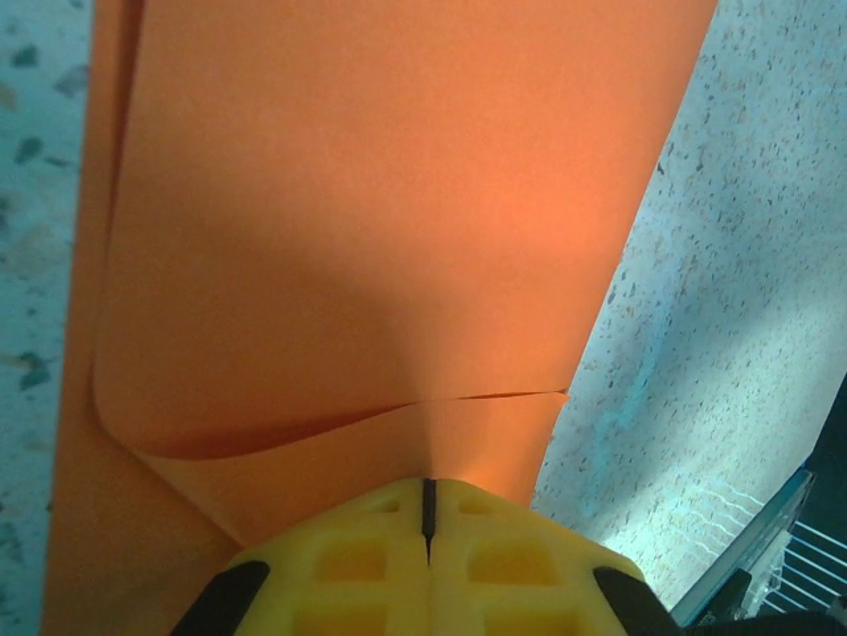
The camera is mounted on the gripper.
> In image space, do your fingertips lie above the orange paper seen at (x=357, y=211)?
no
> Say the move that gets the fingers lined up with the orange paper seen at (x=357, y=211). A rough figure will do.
left 0.01 metres, up 0.05 metres
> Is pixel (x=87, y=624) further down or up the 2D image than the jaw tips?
down
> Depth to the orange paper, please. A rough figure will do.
0.07 metres
